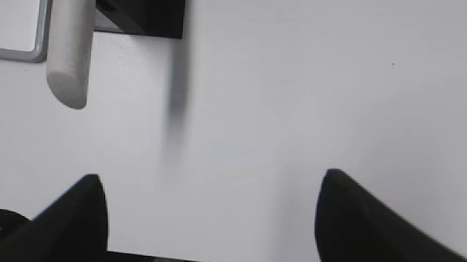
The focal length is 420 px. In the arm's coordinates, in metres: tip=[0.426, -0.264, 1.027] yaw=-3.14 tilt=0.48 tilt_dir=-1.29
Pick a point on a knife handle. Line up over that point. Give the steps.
Knife handle: at (73, 20)
Going straight down, the gripper lands at: (249, 154)
Offset right in the image ~ -0.085 m
Offset up in the image ~ 0.079 m
Image right, in the arm's axes = (cos(yaw), sin(yaw)) = (cos(-3.14), sin(-3.14)) = (-1.000, -0.002)
Image up, in the arm's axes = (-sin(yaw), cos(yaw)) = (0.002, -1.000)
Move = offset right * image right + offset up * image up = -0.085 * (-1.000, -0.002) + 0.079 * (0.002, -1.000) = (0.085, -0.079) m
New position = tip + move = (0.426, -0.264) + (0.085, -0.079) = (0.511, -0.343) m
Distance to move = sqrt(0.085**2 + (-0.079)**2) = 0.116 m
Lined up before moving (within 0.02 m)? 0.116 >= 0.02, so no
